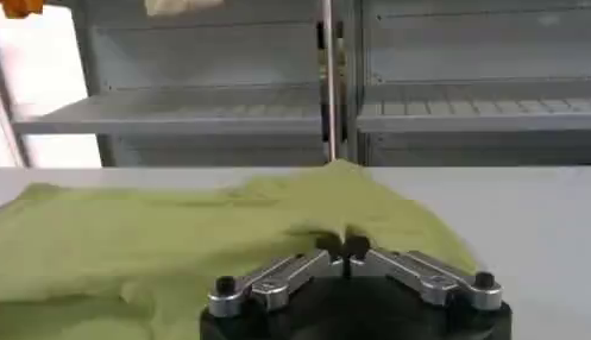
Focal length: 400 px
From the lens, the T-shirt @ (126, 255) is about 37.3 cm away.
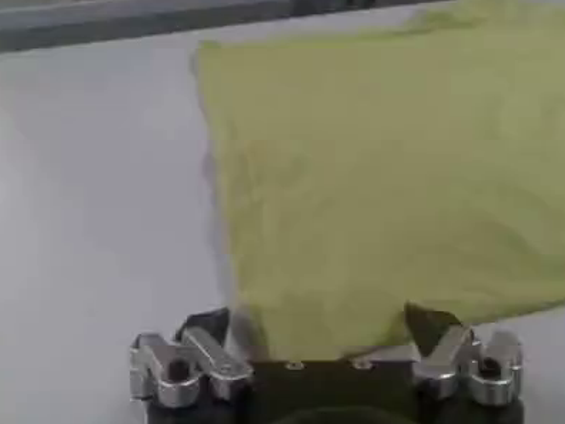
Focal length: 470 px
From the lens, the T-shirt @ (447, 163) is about 32.0 cm away.
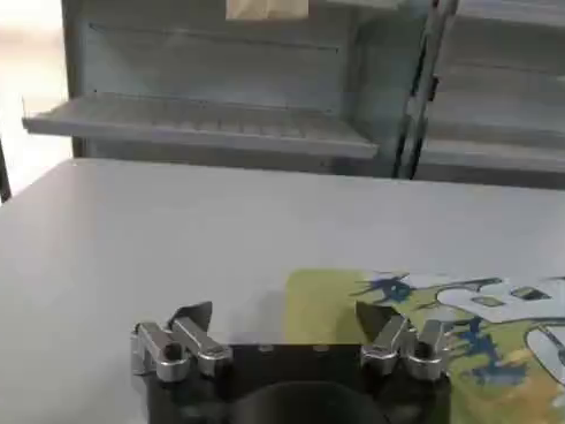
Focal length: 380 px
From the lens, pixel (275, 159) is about 135.1 cm away.
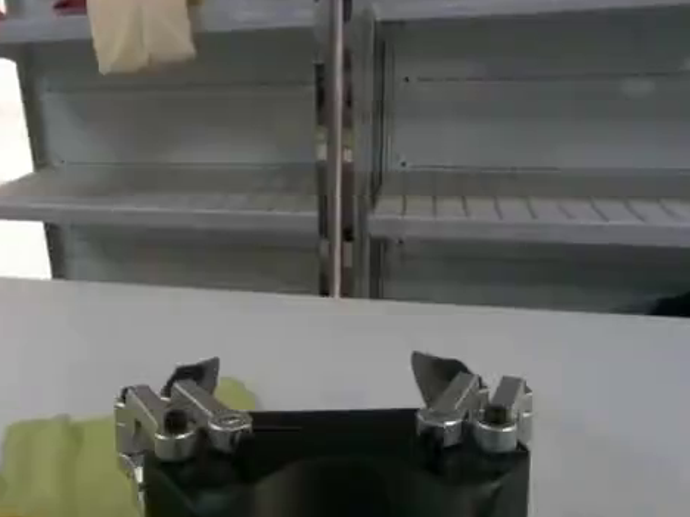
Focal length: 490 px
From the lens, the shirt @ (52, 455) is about 26.7 cm away.
